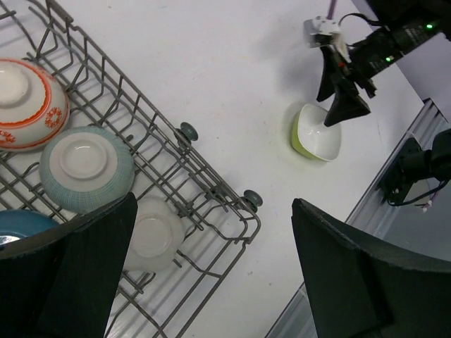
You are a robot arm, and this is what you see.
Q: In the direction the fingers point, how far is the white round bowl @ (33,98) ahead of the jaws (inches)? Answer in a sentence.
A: Moving straight along its axis, the tool tip reaches the level of the white round bowl @ (33,98) after 6.7 inches.
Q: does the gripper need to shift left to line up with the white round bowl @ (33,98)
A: Yes
